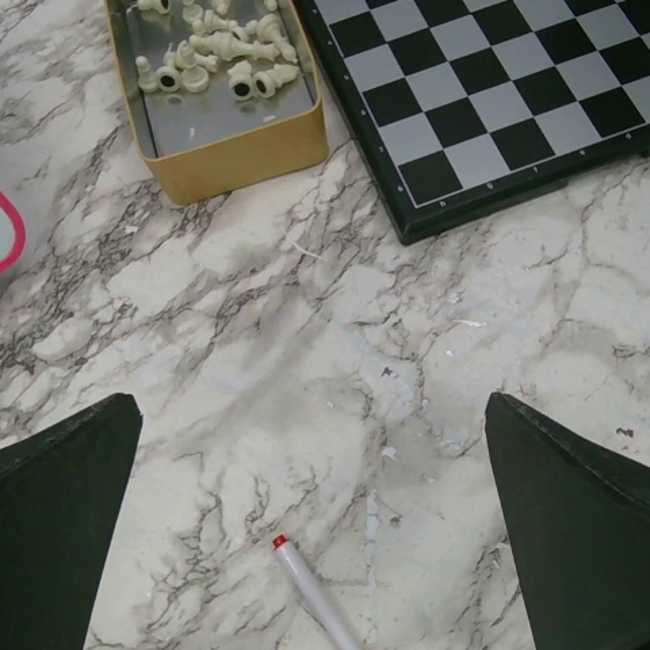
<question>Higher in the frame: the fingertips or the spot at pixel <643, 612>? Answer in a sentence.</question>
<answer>The fingertips are higher in the frame.</answer>
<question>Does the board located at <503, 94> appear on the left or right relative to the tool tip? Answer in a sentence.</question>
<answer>In the photo, the board located at <503, 94> is found to the right of the gripper.</answer>
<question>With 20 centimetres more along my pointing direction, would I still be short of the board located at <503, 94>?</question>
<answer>yep</answer>
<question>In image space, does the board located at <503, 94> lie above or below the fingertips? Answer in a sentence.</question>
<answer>The board located at <503, 94> appears above the fingertips in the image.</answer>
